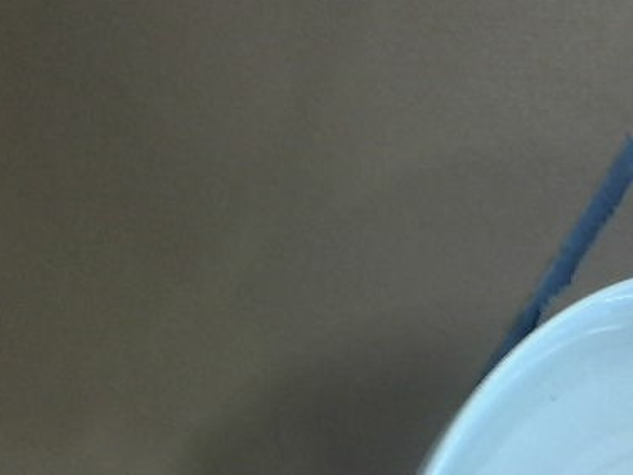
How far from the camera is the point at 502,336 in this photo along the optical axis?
0.21m

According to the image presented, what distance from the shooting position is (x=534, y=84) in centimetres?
22.0

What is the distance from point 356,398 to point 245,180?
6.3cm

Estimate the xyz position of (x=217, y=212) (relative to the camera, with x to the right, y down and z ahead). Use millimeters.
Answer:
(-24, -6, 193)

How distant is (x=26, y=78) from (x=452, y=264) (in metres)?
0.12

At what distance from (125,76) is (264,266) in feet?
0.18

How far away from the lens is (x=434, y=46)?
8.31 inches

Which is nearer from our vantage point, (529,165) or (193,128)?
(193,128)

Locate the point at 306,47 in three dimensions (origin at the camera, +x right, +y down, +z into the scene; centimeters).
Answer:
(-0.3, -4.8, 20.2)

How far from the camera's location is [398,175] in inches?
8.17

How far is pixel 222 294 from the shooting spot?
7.57 inches

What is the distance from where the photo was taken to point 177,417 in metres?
0.19

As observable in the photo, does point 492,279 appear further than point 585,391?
Yes

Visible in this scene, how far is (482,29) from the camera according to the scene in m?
0.21

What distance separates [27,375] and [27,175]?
4.7 centimetres

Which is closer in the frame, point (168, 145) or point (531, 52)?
point (168, 145)

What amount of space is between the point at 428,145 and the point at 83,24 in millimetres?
91

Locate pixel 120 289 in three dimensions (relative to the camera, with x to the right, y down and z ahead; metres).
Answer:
(-0.047, 0.012, 0.186)

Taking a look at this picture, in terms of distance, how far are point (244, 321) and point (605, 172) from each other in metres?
0.11

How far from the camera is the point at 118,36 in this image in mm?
189

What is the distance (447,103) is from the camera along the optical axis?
0.695 ft
